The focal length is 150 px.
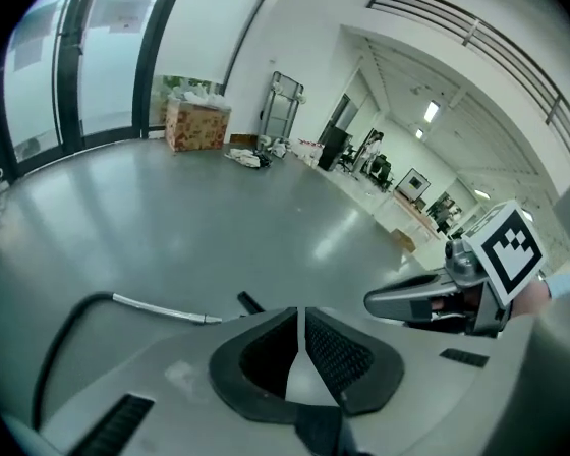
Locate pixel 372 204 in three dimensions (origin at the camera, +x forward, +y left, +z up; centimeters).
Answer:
(361.5, -224.1, 64.4)

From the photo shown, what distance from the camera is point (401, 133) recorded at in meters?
4.663

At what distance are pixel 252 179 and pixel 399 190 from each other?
2407 millimetres

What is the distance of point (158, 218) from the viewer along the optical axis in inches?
31.44

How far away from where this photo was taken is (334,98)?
2.589 m

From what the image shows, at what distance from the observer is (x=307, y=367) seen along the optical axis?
1.810 ft

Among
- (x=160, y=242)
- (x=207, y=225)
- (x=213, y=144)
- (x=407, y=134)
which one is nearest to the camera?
(x=160, y=242)

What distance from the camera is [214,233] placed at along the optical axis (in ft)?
2.952

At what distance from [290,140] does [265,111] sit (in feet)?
3.050

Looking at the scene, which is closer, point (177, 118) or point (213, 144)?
point (177, 118)

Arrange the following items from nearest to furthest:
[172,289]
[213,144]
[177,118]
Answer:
[172,289] < [177,118] < [213,144]

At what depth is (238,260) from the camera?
2.762 ft

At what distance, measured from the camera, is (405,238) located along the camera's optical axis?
220.6cm

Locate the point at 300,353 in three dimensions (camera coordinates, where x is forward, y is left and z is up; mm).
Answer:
(591, -65, -590)

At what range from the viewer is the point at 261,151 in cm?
205.0

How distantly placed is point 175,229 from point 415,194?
10.365 feet

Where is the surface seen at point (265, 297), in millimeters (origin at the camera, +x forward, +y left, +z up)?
(745, 106, -358)

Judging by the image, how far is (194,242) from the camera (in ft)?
2.630

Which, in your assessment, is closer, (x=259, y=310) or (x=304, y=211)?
(x=259, y=310)

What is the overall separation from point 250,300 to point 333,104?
383.4 centimetres

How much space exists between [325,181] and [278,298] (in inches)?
80.58

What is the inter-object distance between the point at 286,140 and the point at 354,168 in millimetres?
3453

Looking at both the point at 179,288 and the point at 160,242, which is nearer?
the point at 179,288
